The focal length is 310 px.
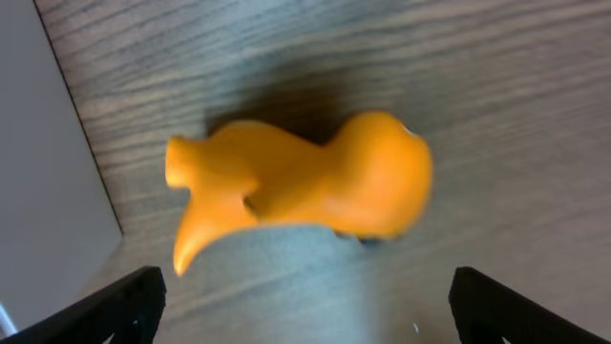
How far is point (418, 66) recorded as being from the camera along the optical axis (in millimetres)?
185

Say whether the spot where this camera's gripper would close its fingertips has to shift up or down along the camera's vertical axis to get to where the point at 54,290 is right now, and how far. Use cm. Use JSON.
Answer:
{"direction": "down", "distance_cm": 2.9}

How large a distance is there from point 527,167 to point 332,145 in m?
0.15

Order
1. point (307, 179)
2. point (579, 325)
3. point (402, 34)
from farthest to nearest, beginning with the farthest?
point (579, 325)
point (402, 34)
point (307, 179)

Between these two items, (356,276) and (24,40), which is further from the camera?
(356,276)

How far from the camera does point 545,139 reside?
8.03 inches

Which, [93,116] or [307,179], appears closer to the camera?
[307,179]

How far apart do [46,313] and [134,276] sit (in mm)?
122

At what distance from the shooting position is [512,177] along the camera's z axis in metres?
0.21

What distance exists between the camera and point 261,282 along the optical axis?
247 millimetres

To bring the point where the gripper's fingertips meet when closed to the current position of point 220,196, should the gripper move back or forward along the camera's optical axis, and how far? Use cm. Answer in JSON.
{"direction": "forward", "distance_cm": 5.2}

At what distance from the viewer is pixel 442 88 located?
0.19m

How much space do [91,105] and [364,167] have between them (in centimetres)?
17.1

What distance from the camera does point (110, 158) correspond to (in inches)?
8.05

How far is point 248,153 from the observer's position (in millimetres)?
155

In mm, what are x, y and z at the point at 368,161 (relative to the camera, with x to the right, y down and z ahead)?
(30, -4, 145)

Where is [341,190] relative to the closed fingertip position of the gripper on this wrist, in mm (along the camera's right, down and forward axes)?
(18, -25, 52)

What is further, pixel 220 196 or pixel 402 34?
pixel 402 34

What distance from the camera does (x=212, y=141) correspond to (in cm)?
15.8

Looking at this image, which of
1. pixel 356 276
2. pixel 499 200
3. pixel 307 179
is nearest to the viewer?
pixel 307 179

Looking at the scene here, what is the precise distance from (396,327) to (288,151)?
204mm

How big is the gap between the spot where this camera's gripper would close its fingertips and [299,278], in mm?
160

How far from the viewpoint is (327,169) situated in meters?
0.15

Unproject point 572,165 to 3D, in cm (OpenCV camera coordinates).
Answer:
(18.6, -0.3, 21.2)

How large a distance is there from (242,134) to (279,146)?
0.02 m

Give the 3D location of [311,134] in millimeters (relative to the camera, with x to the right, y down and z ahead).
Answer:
(6, -23, 200)

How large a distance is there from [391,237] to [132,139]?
0.19 meters
